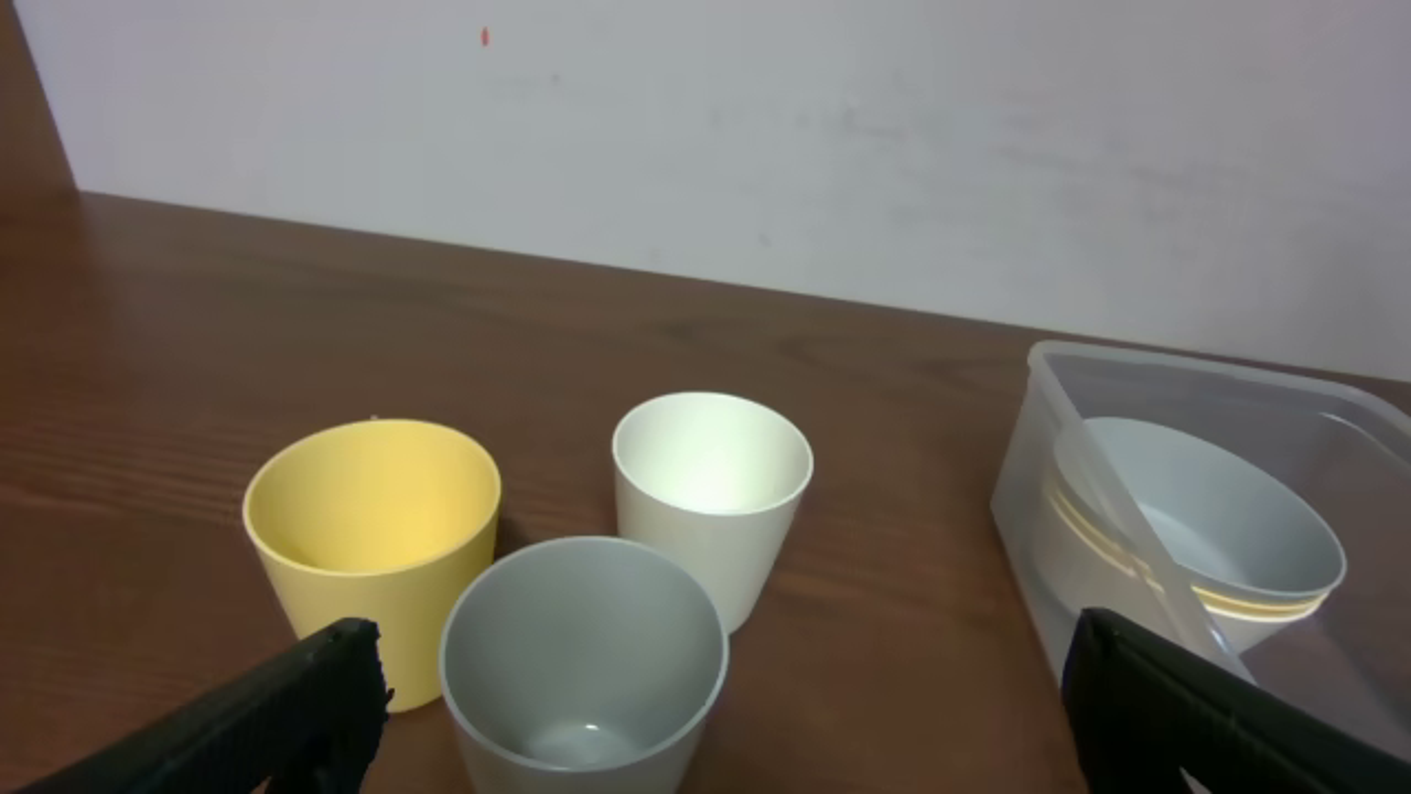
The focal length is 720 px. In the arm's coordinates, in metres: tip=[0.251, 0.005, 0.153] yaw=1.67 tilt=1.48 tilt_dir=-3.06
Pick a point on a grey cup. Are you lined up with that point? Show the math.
Grey cup: pixel (585, 647)
Where the gripper would land if it went straight down: below the image
Error right in the image ≈ -0.022 m
Error up in the image ≈ 0.098 m
Image right, in the arm's axes = (cos(yaw), sin(yaw)) = (cos(1.67), sin(1.67)) = (-0.099, 0.995)
Image up, in the arm's axes = (-sin(yaw), cos(yaw)) = (-0.995, -0.099)
Move = error right × image right + error up × image up = -0.022 × (-0.099, 0.995) + 0.098 × (-0.995, -0.099) = (-0.095, -0.032) m
New position = tip + move = (0.251, 0.005) + (-0.095, -0.032) = (0.156, -0.027) m
Distance to move = √((-0.095)² + (-0.032)²) = 0.100 m
Lined up (within 0.02 m)? 0.100 ≥ 0.02, so no
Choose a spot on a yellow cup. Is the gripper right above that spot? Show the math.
Yellow cup: pixel (375, 497)
Where the gripper would land if it went straight down: below the image
Error right in the image ≈ -0.110 m
Error up in the image ≈ 0.146 m
Image right, in the arm's axes = (cos(yaw), sin(yaw)) = (cos(1.67), sin(1.67)) = (-0.099, 0.995)
Image up, in the arm's axes = (-sin(yaw), cos(yaw)) = (-0.995, -0.099)
Move = error right × image right + error up × image up = -0.110 × (-0.099, 0.995) + 0.146 × (-0.995, -0.099) = (-0.134, -0.124) m
New position = tip + move = (0.251, 0.005) + (-0.134, -0.124) = (0.117, -0.119) m
Distance to move = √((-0.134)² + (-0.124)²) = 0.183 m
Lined up (within 0.02 m)? 0.183 ≥ 0.02, so no
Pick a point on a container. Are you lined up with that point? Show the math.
Container: pixel (1306, 428)
Where the gripper would land if it went straight down: below the image
Error right in the image ≈ 0.316 m
Error up in the image ≈ 0.235 m
Image right, in the arm's axes = (cos(yaw), sin(yaw)) = (cos(1.67), sin(1.67)) = (-0.099, 0.995)
Image up, in the arm's axes = (-sin(yaw), cos(yaw)) = (-0.995, -0.099)
Move = error right × image right + error up × image up = 0.316 × (-0.099, 0.995) + 0.235 × (-0.995, -0.099) = (-0.265, 0.291) m
New position = tip + move = (0.251, 0.005) + (-0.265, 0.291) = (-0.014, 0.296) m
Distance to move = √((-0.265)² + 0.291²) = 0.394 m
Lined up (within 0.02 m)? 0.394 ≥ 0.02, so no
